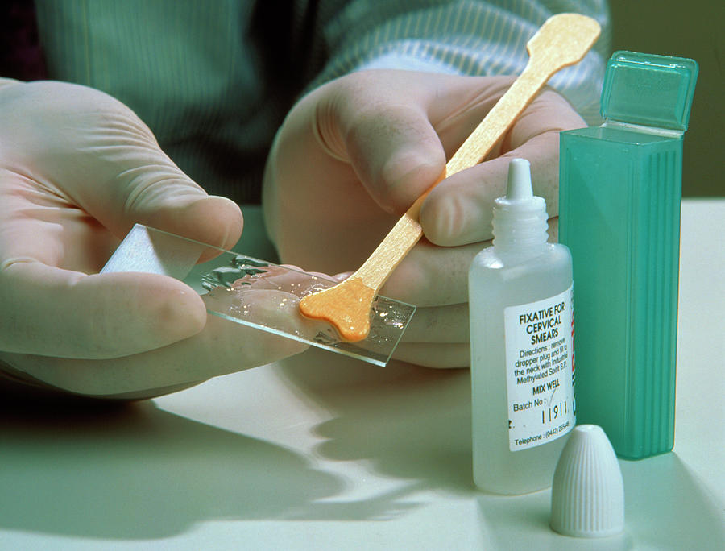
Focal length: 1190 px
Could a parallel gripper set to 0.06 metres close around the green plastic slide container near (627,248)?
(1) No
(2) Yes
(2)
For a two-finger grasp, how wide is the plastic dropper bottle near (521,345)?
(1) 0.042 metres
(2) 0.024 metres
(2)
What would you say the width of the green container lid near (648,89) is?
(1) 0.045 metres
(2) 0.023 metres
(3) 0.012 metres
(2)
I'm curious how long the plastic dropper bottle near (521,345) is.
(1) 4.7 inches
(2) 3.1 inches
(2)
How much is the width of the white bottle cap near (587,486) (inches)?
0.6 inches
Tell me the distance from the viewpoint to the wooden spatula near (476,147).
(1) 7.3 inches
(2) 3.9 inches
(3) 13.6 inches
(3)
